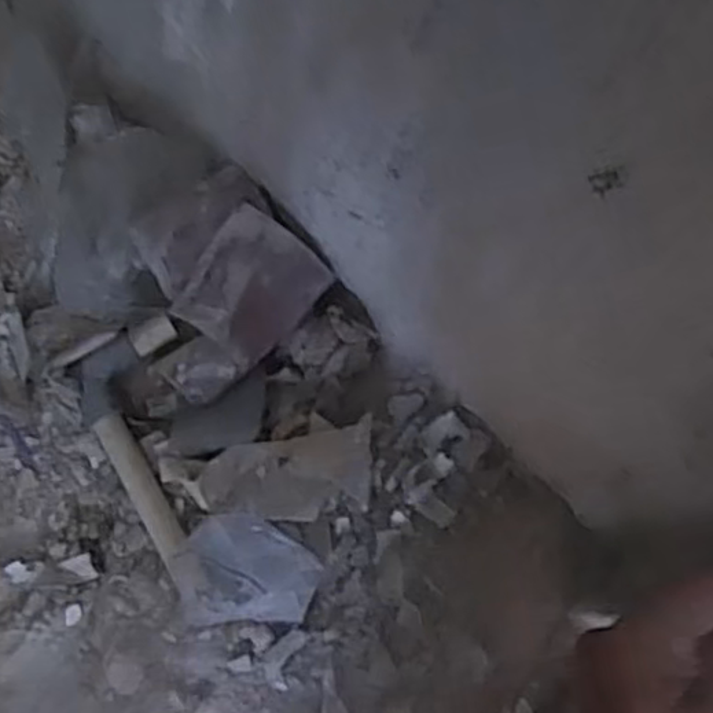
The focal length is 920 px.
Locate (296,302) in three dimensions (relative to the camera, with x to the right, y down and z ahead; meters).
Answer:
(-0.044, -0.039, 0.665)

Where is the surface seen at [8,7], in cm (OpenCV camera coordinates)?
(-29.5, -29.6, 76.3)

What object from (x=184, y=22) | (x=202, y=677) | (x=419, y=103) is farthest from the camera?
(x=202, y=677)

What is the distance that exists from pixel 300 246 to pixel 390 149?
0.21 meters

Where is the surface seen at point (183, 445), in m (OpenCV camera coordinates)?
(-0.127, 0.065, 0.669)

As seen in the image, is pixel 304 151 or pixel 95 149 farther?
pixel 95 149

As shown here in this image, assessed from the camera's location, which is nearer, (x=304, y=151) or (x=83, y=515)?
(x=304, y=151)

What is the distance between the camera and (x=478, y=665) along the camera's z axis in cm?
67.2

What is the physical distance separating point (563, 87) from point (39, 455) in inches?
19.84

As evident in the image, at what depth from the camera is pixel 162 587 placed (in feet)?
2.15

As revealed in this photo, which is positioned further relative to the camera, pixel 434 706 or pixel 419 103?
pixel 434 706

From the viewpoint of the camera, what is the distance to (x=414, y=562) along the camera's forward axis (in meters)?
0.69

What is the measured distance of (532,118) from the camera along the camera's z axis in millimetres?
348

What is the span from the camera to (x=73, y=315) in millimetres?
701

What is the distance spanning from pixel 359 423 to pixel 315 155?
226 millimetres

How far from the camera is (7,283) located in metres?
0.69

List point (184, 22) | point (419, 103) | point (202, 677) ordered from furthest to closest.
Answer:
point (202, 677) → point (184, 22) → point (419, 103)

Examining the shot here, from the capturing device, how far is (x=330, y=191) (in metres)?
0.57

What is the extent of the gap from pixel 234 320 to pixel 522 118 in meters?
0.33

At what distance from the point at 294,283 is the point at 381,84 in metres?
0.26

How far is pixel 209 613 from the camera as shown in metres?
0.66

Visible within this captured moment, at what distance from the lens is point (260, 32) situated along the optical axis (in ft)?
1.57

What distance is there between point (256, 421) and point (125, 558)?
0.14 meters
